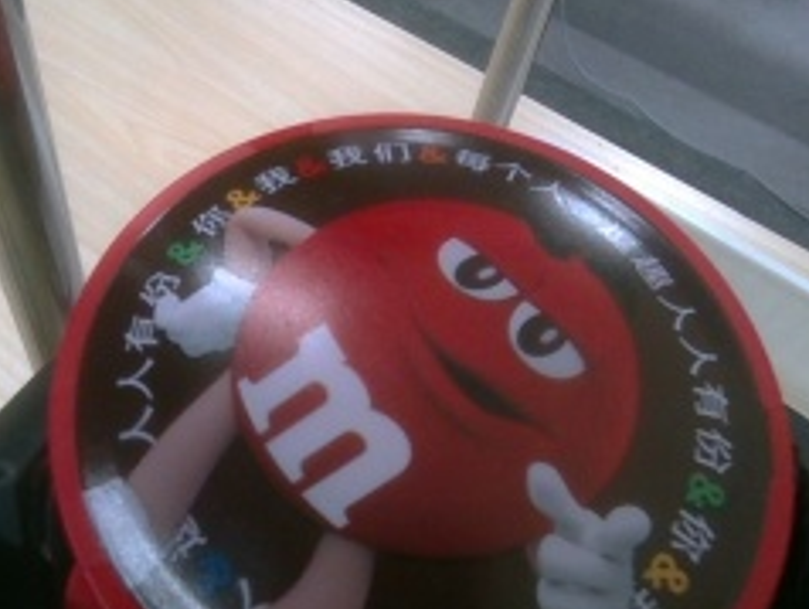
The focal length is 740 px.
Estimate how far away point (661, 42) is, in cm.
176.5
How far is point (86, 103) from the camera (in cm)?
35.1
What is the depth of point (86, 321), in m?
0.07
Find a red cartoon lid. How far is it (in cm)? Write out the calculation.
Position in the image: (423, 437)
Endpoints: (52, 426), (786, 426)
Apparent span = 786 − 52 = 734 px
Real span ≈ 7.0 cm
Distance from the camera = focal length × real span / apparent span = 740 × 7.0 / 734 = 7.1 cm
